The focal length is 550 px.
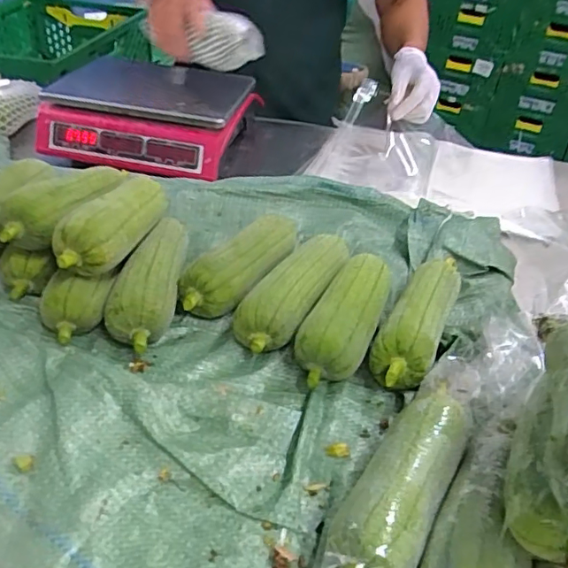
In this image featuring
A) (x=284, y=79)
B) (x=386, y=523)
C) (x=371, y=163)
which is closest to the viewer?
(x=386, y=523)

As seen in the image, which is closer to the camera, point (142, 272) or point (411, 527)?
point (411, 527)

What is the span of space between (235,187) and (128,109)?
0.210m

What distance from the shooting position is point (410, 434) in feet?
1.410

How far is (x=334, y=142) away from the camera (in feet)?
3.389

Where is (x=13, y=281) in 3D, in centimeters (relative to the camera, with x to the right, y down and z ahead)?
(-28.7, -0.2, 58.6)

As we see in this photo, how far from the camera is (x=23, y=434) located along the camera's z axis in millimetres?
463

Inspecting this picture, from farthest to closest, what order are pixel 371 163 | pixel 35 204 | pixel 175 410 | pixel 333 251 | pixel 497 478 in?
pixel 371 163 > pixel 333 251 > pixel 35 204 > pixel 175 410 > pixel 497 478

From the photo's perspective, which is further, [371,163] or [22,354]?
[371,163]

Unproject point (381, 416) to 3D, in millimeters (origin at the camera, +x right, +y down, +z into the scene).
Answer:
(91, 124, 515)

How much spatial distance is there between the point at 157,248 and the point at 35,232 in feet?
0.425

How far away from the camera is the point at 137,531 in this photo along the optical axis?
0.417 m

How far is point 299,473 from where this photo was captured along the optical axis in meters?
0.443

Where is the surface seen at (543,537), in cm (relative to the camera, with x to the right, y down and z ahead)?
(15.6, 15.2, 33.1)

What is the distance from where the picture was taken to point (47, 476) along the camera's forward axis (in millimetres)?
441

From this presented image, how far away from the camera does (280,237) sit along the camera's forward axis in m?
0.677

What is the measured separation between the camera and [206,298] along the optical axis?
579 mm

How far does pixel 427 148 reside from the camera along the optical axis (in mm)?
1003

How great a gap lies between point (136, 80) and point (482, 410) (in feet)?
2.748

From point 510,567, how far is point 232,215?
0.559 metres

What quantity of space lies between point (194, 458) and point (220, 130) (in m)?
0.531

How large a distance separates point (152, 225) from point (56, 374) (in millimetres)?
194
